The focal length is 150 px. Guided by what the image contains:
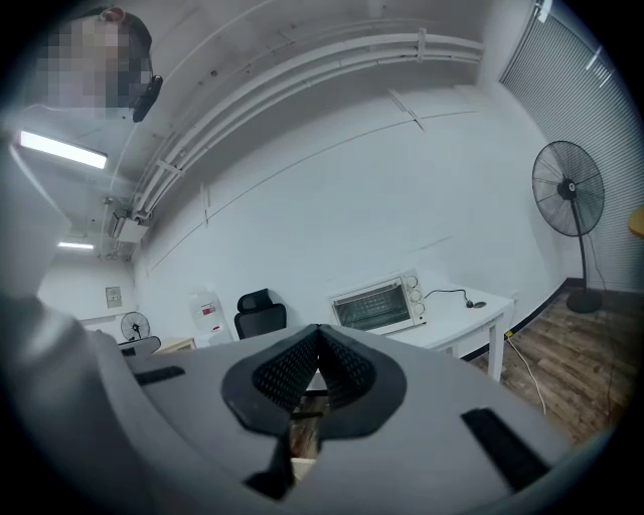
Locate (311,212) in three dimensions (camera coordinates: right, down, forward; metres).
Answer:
(-0.084, -0.302, 1.180)

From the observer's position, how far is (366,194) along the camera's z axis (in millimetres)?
1072

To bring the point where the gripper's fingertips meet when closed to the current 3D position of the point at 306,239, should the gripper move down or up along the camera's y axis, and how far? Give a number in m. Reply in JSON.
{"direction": "up", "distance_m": 0.137}

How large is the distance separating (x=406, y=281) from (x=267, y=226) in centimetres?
114.7

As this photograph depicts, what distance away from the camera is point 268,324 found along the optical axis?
43.58 inches

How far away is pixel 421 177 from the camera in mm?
964

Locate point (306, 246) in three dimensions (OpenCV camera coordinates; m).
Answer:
(-0.122, -0.028, 1.176)

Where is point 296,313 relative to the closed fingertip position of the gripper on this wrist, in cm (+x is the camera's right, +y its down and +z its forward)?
(-20.4, 46.7, 107.1)

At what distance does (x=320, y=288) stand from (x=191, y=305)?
4.428 feet

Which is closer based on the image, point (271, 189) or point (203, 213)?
point (271, 189)

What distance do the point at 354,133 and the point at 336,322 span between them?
4.831ft

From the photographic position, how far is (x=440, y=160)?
0.920 m

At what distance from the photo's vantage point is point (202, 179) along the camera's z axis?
1.641m

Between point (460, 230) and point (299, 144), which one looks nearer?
point (460, 230)

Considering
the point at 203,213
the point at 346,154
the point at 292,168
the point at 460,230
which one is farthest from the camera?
the point at 203,213

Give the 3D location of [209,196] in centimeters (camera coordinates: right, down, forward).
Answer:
(-139.3, -66.9, 156.1)

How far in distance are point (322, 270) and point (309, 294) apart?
222 mm

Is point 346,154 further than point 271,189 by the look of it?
No

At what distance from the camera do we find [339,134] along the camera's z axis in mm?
1160

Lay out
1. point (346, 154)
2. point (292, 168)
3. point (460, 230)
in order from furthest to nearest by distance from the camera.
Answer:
point (292, 168)
point (346, 154)
point (460, 230)

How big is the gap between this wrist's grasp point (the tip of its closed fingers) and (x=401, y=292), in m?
0.601

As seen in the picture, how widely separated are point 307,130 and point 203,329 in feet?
7.436

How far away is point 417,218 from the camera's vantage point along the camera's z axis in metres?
0.968

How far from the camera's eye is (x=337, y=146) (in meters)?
1.157

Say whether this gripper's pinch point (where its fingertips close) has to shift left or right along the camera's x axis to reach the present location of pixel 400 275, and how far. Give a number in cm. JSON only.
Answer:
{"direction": "right", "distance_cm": 33.8}

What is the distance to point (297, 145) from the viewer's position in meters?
1.265

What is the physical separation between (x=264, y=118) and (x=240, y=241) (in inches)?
61.61
